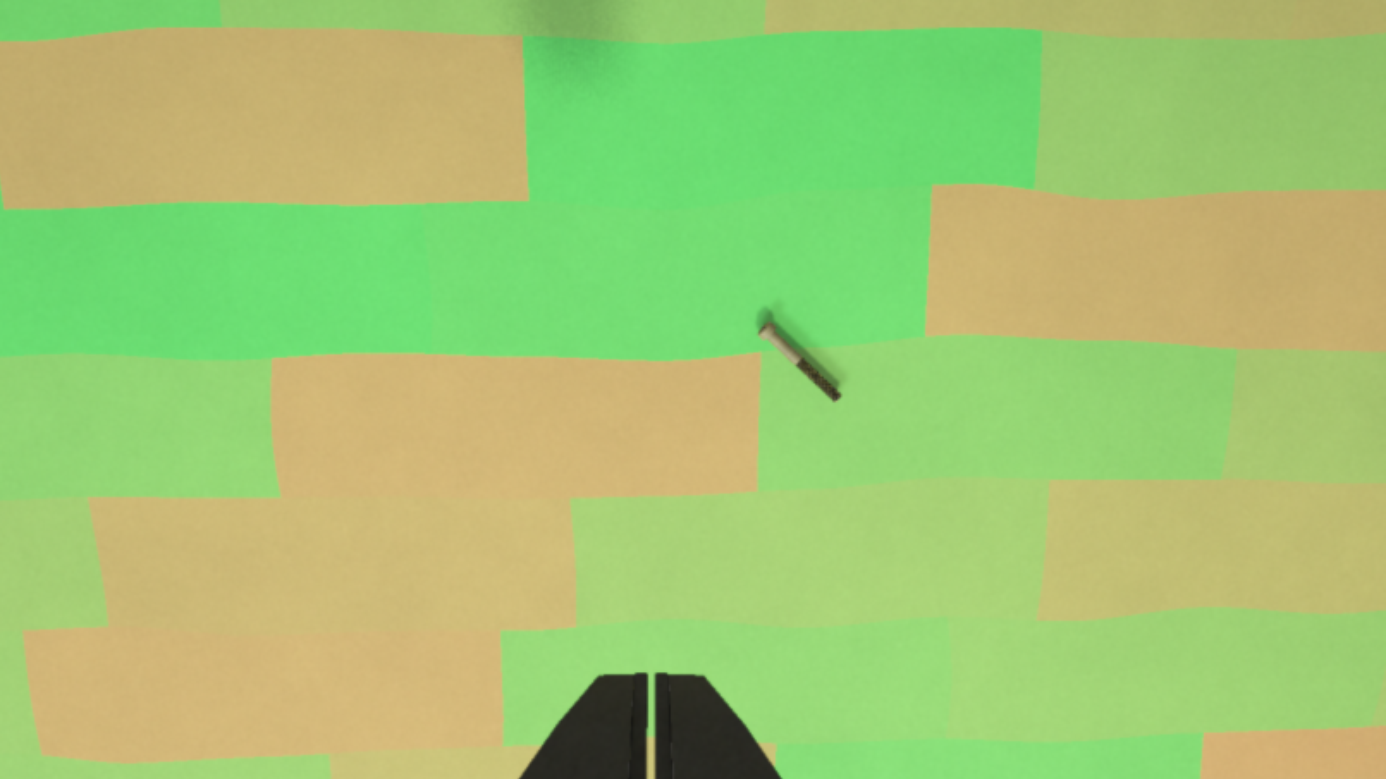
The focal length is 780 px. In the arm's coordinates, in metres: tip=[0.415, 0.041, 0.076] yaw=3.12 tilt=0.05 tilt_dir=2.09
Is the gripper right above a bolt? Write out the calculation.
Bolt: at (798, 360)
Where the gripper would land: (643, 487)
Gap right in the picture ≈ 0.038 m
Gap up in the picture ≈ 0.035 m
Picture right, in the arm's axes = (cos(yaw), sin(yaw)) = (cos(3.12), sin(3.12)) = (-1.000, 0.022)
Picture up, in the arm's axes = (-sin(yaw), cos(yaw)) = (-0.022, -1.000)
Move = gap right * picture right + gap up * picture up = 0.038 * (-1.000, 0.022) + 0.035 * (-0.022, -1.000) = (-0.039, -0.034) m
New position = tip + move = (0.415, 0.041) + (-0.039, -0.034) = (0.376, 0.007) m
Length of the move = sqrt((-0.039)^2 + (-0.034)^2) = 0.052 m
Lined up (within 0.02 m)? 0.052 >= 0.02, so no
